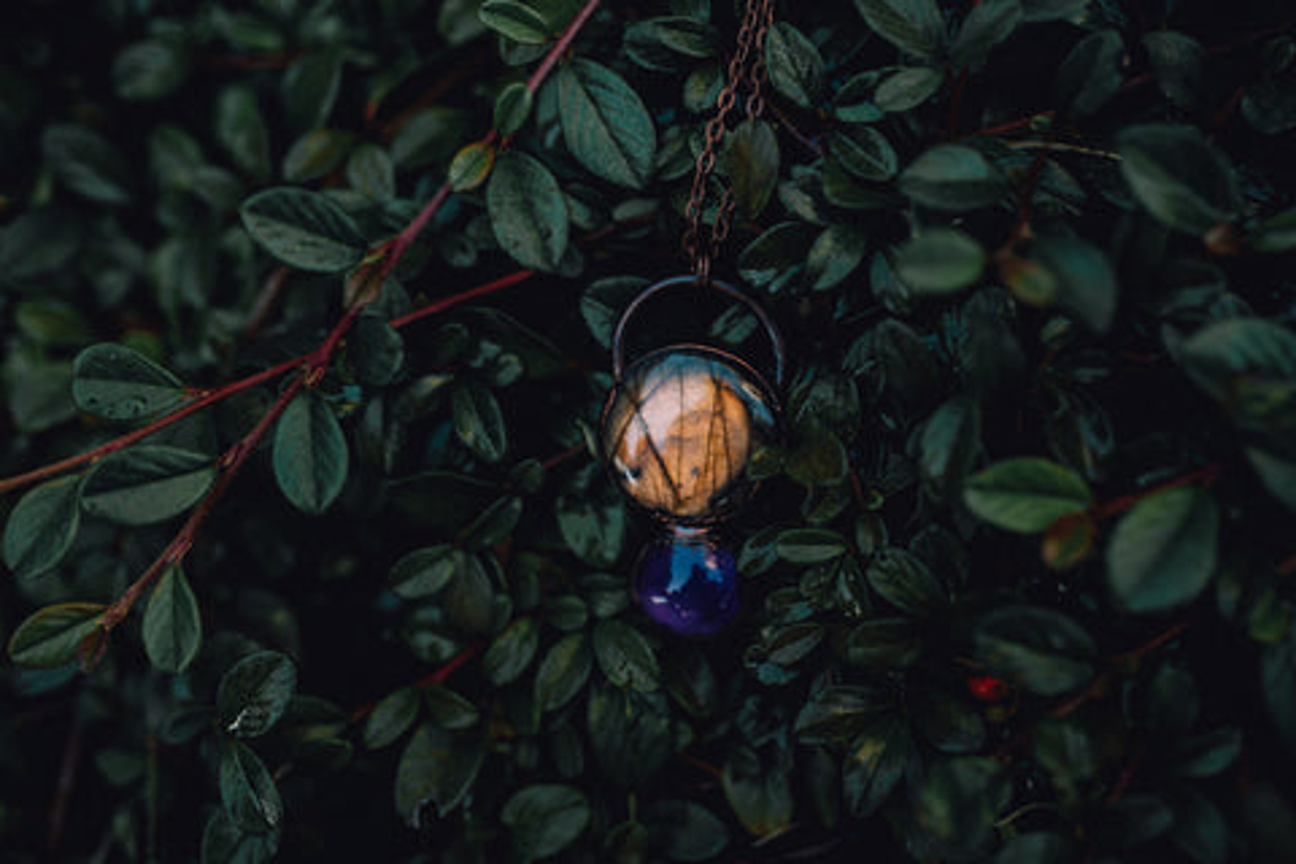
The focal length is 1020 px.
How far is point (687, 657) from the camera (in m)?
0.173
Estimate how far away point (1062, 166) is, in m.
0.144
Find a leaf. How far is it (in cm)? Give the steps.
Pixel: (147, 484)
Edges: (82, 495), (214, 471)
Apparent size = sqrt((214 - 82)^2 + (495 - 471)^2) = 134 px
Actual size ≈ 2.0 cm
Depth = focal length * actual size / apparent size = 1020 * 2.0 / 134 = 15.2 cm
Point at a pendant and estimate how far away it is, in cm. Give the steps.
Pixel: (687, 460)
Edges: (684, 633), (692, 276)
Apparent size = sqrt((692 - 684)^2 + (633 - 276)^2) = 357 px
Actual size ≈ 5.1 cm
Depth = focal length * actual size / apparent size = 1020 * 5.1 / 357 = 14.6 cm
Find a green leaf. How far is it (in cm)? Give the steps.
Pixel: (606, 125)
Edges: (571, 63), (641, 187)
Apparent size = sqrt((641 - 571)^2 + (187 - 63)^2) = 142 px
Actual size ≈ 2.1 cm
Depth = focal length * actual size / apparent size = 1020 * 2.1 / 142 = 15.1 cm
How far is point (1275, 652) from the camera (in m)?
0.117
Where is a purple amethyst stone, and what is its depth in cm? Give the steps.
Pixel: (687, 584)
Edges: (652, 544), (724, 625)
Apparent size = sqrt((724 - 652)^2 + (625 - 544)^2) = 108 px
Actual size ≈ 1.6 cm
Depth = focal length * actual size / apparent size = 1020 * 1.6 / 108 = 15.1 cm
